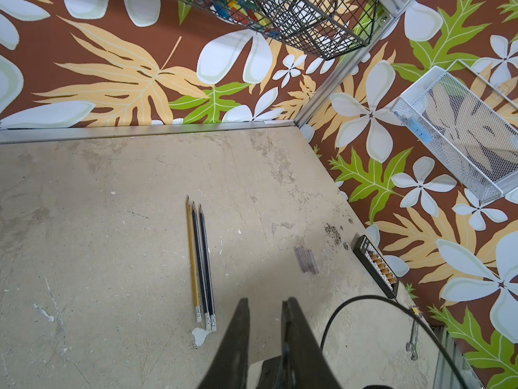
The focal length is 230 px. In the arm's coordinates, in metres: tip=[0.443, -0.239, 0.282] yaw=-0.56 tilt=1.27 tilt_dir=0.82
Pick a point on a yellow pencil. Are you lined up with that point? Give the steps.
Yellow pencil: pixel (190, 217)
Spot straight below the gripper: (140, 373)
Offset right in the picture ≈ 0.009 m
Offset up in the picture ≈ 0.195 m
Picture right, in the arm's axes = (cos(yaw), sin(yaw)) = (cos(-0.56), sin(-0.56)) = (0.847, -0.531)
Picture up, in the arm's axes = (-sin(yaw), cos(yaw)) = (0.531, 0.847)
Move = offset right × picture right + offset up × picture up = 0.009 × (0.847, -0.531) + 0.195 × (0.531, 0.847) = (0.111, 0.160) m
New position = tip + move = (0.443, -0.239) + (0.111, 0.160) = (0.554, -0.079) m
Length of the move = √(0.111² + 0.160²) = 0.195 m
Lined up (within 0.02 m)? 0.195 ≥ 0.02, so no
